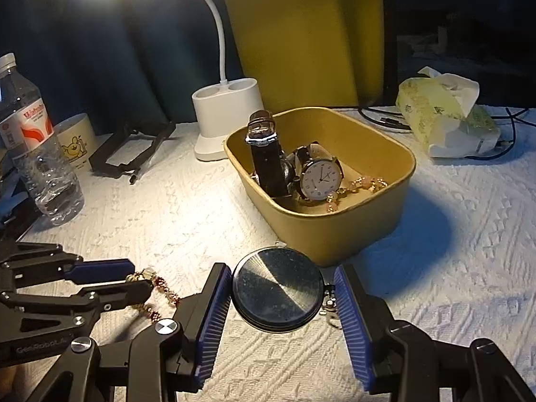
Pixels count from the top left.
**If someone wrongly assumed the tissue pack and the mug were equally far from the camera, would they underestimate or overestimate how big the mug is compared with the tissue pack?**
underestimate

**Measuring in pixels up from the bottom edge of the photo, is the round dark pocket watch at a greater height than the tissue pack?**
no

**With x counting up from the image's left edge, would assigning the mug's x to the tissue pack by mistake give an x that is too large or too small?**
too small

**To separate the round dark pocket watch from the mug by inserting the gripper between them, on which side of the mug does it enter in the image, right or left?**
right

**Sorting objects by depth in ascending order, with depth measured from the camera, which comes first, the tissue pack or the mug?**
the tissue pack

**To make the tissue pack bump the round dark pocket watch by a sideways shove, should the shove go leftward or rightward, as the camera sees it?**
leftward

